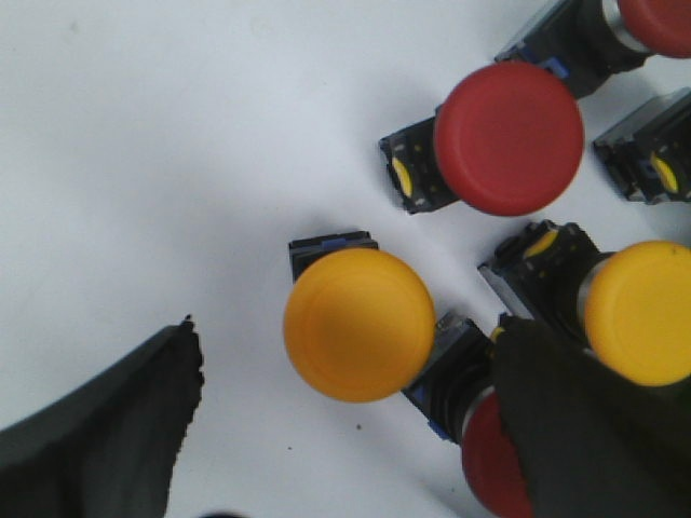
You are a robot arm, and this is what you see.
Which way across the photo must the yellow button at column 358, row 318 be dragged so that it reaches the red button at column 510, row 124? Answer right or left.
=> Right
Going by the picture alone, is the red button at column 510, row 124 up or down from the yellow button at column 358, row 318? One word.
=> Up
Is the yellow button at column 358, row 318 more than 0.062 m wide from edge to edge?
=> Nope
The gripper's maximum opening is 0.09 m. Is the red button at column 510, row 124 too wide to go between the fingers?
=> Nope
